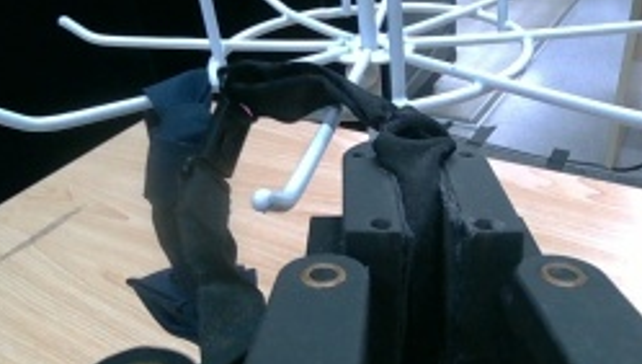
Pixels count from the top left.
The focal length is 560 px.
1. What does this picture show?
A black gripper is holding a dark strip of fabric next to a white wire rack with hooks, above a light wood surface.
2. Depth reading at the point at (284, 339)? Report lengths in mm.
61 mm
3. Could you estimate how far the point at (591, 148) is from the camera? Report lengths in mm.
1602 mm
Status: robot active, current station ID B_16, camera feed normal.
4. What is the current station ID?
The current station ID is B_16.
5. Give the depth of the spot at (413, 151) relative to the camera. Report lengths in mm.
99 mm
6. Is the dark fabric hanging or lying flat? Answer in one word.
Hanging
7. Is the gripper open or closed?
The gripper looks closed on a piece of dark fabric.
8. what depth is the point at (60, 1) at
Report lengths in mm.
1179 mm
